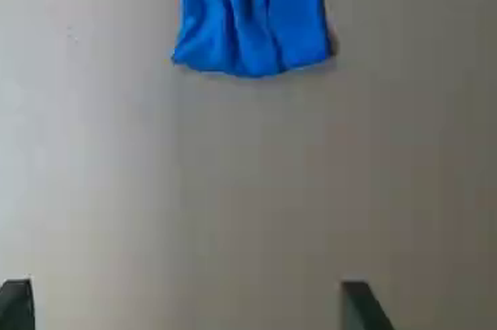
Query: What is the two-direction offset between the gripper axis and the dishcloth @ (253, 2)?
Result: right: 1.6 inches / up: 4.5 inches
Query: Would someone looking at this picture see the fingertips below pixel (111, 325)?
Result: no
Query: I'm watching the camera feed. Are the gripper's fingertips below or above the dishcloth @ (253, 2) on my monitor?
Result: below
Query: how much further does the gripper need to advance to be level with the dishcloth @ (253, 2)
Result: 15.6 inches
